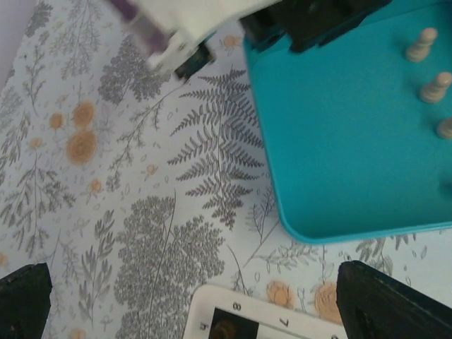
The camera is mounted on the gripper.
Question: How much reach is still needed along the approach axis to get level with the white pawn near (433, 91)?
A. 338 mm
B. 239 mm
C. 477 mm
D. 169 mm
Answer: D

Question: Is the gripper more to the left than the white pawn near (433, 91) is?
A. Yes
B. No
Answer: A

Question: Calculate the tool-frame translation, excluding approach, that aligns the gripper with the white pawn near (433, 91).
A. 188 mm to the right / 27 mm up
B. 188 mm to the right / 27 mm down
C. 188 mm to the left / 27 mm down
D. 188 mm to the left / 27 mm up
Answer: A

